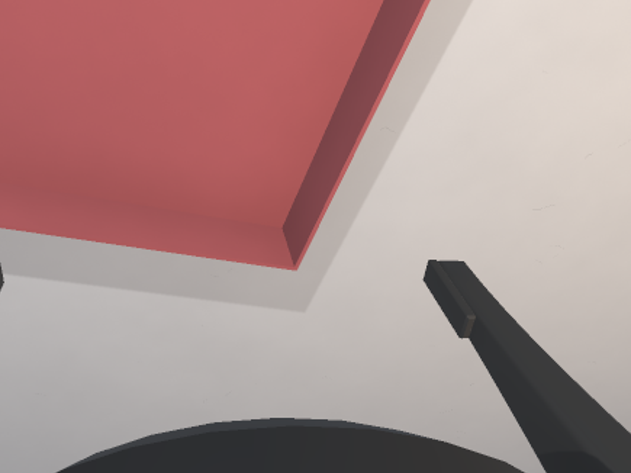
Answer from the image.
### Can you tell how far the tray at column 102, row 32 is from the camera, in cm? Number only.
22

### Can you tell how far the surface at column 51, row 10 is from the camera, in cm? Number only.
21

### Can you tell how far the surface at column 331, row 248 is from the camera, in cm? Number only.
34

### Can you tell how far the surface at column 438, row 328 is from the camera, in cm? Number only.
41

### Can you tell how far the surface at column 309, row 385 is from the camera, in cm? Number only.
42

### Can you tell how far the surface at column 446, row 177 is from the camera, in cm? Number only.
32

